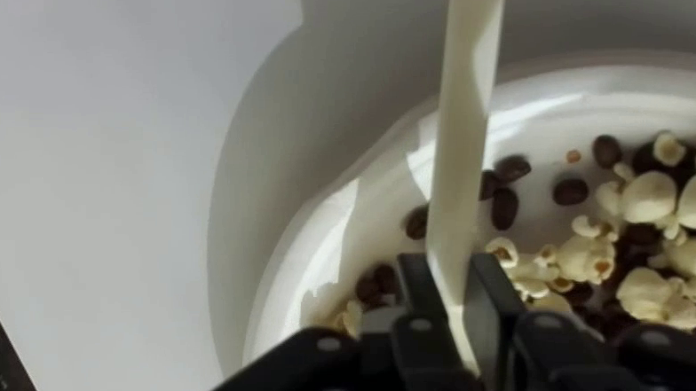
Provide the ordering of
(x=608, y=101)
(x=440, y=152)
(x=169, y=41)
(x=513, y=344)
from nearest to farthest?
(x=513, y=344) → (x=440, y=152) → (x=608, y=101) → (x=169, y=41)

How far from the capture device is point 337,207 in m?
0.20

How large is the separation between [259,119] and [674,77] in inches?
5.06

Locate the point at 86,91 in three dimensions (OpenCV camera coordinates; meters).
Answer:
(-0.096, -0.038, 0.239)

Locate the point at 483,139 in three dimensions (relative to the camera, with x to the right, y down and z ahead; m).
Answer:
(0.032, -0.013, 0.157)

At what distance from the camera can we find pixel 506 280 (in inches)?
5.98

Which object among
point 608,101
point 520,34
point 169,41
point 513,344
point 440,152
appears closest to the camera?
point 513,344

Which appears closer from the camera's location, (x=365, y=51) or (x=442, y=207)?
(x=442, y=207)

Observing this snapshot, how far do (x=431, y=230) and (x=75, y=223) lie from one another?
146 millimetres

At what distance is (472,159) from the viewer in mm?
158

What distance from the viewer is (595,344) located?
0.404 ft

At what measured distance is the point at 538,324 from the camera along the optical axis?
0.13 m

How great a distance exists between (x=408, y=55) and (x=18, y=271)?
169mm

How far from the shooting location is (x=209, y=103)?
23.1 centimetres

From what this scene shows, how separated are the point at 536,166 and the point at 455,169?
0.06m

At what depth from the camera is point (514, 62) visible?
0.21 meters

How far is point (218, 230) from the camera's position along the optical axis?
0.23 metres

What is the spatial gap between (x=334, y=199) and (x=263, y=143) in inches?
1.57

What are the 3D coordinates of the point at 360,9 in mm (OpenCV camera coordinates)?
(4, -62, 219)

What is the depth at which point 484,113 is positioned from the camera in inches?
6.06

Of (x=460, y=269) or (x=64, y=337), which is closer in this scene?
(x=460, y=269)

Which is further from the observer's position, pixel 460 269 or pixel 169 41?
pixel 169 41
